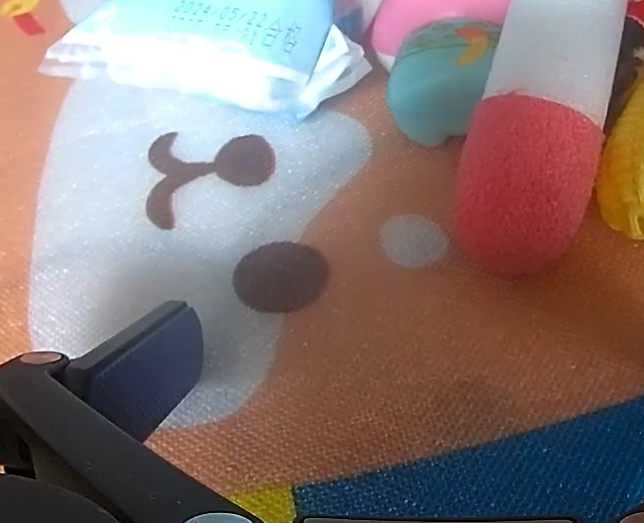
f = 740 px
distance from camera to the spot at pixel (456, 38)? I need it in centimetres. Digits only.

18.0

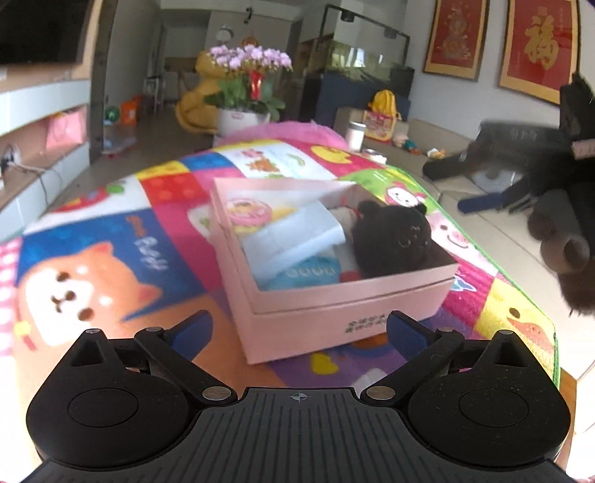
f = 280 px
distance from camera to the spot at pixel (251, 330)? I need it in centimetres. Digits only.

16.1

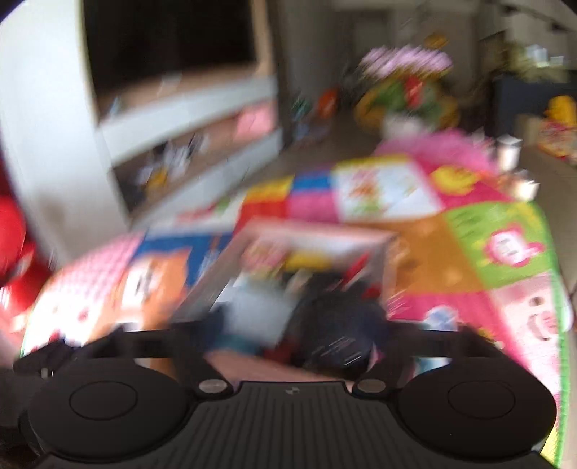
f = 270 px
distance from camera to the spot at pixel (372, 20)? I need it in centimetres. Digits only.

382.9

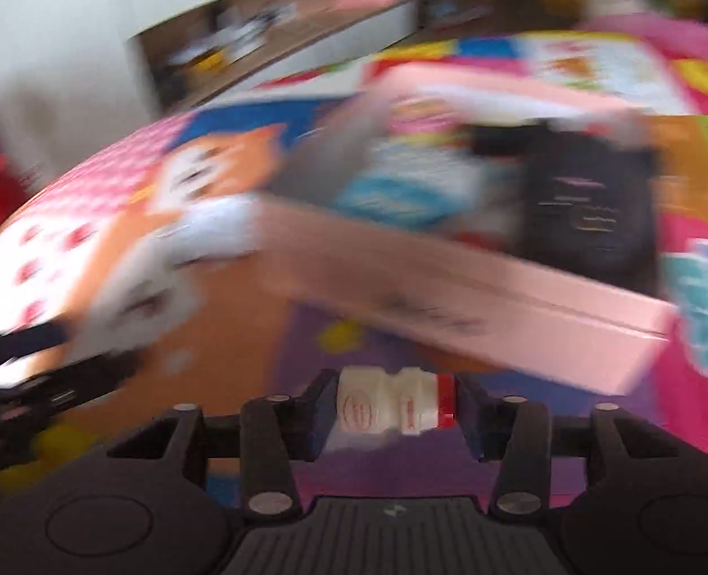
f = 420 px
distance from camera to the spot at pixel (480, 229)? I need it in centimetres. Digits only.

20.4

